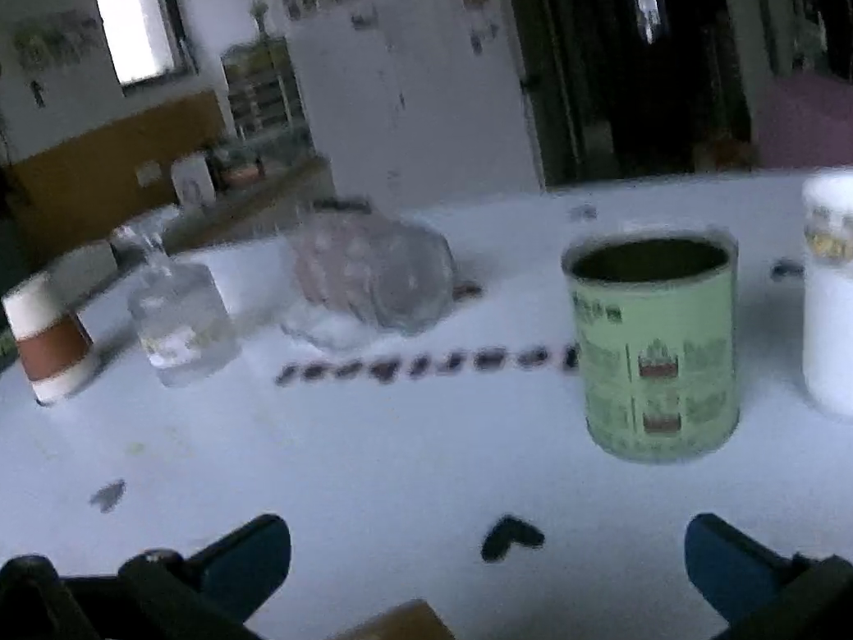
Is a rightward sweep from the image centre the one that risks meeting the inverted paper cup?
no
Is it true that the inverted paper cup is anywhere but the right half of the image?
yes
